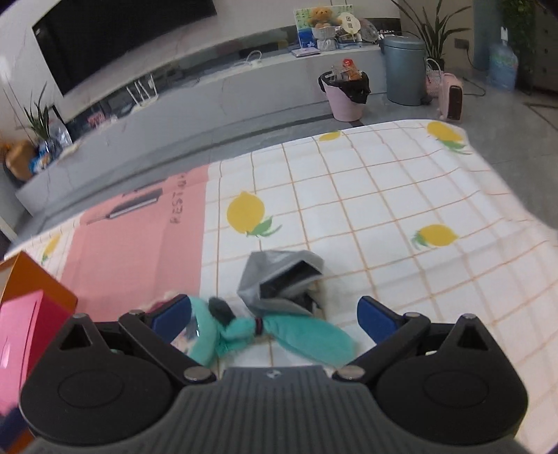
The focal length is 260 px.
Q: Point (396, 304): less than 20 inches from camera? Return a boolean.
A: true
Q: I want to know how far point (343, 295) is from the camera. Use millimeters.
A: I'd estimate 209 millimeters.
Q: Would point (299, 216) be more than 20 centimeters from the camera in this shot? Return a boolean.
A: true
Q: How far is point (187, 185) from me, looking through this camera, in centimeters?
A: The camera is 35.9 centimeters from point (187, 185).
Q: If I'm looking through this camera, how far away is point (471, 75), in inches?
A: Roughly 53.6 inches from the viewpoint.
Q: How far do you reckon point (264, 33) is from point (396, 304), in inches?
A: Approximately 65.5 inches.
